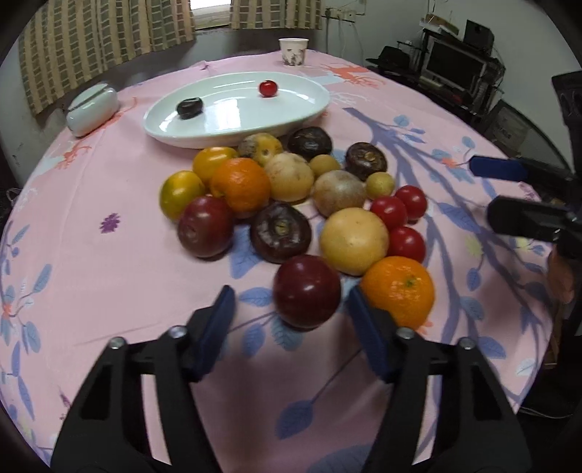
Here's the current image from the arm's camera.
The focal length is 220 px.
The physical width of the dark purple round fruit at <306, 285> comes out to three centimetres.
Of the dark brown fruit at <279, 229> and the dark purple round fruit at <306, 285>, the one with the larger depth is the dark brown fruit.
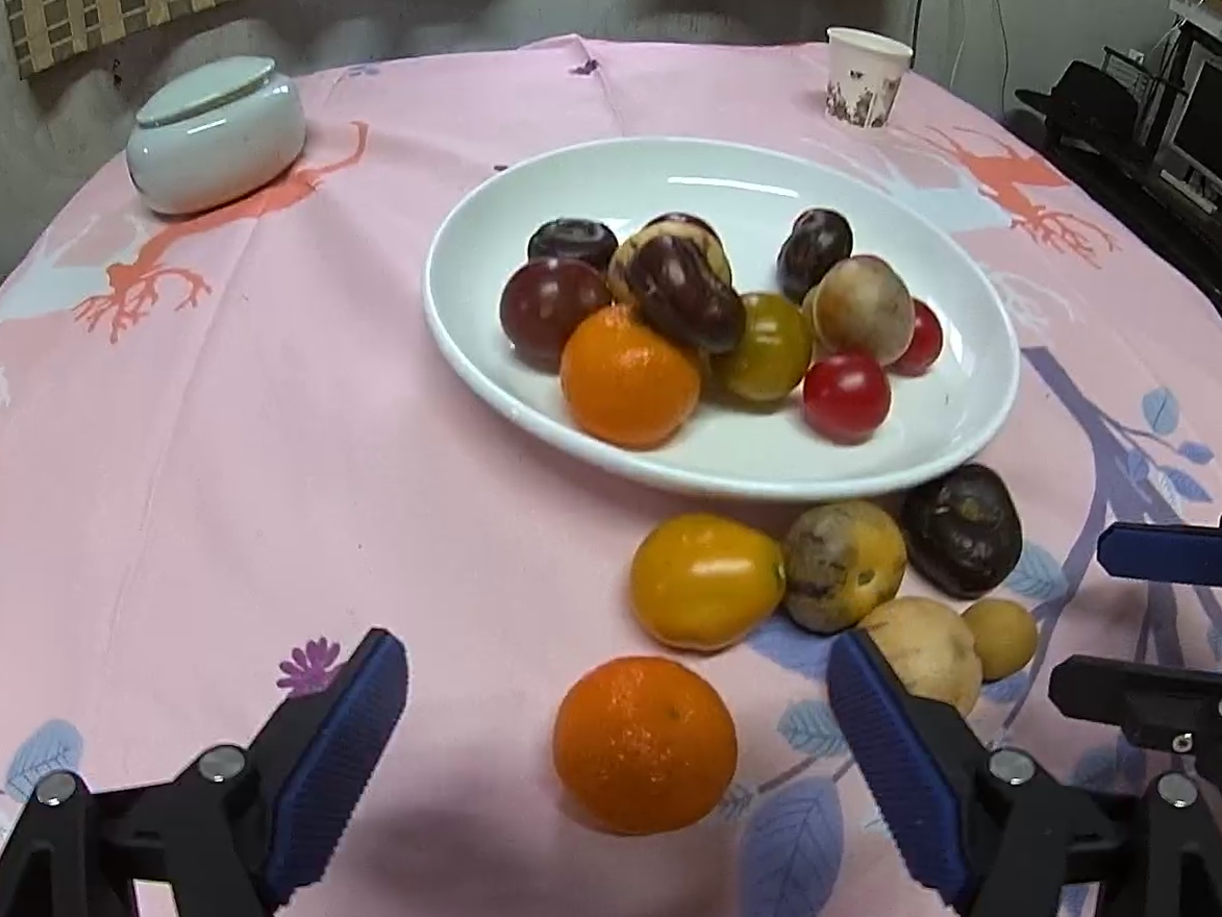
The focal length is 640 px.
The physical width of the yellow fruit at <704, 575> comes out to four centimetres.
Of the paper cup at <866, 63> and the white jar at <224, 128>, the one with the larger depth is the paper cup.
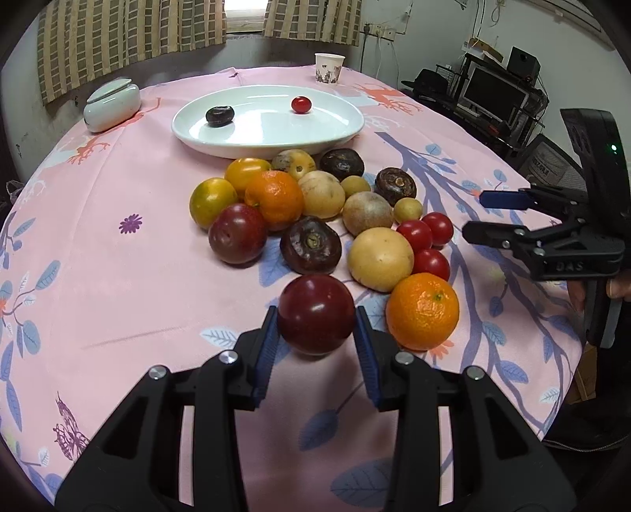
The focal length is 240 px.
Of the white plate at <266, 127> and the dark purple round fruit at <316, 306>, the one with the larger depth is the white plate.
